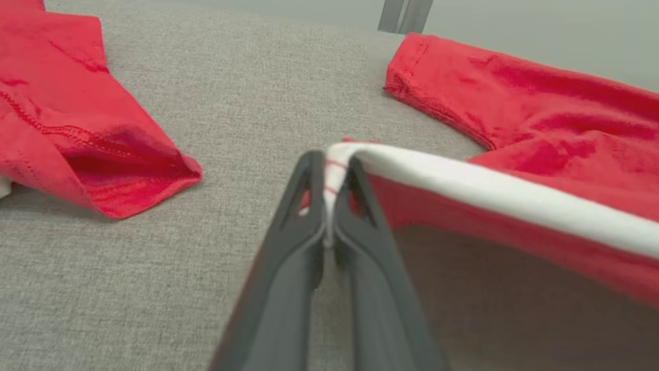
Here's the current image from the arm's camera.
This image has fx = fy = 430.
The range from the camera to the point at (524, 50) is 73 cm.
The point at (524, 50) lies at a distance from the point at (612, 330) of about 65 cm.
Of the point at (122, 104) and the point at (80, 280), the more remote from the camera is the point at (122, 104).
Measured point to point, the point at (80, 280) and the point at (122, 104) are 11 cm apart.
The camera is separated from the point at (523, 84) by 31 cm.
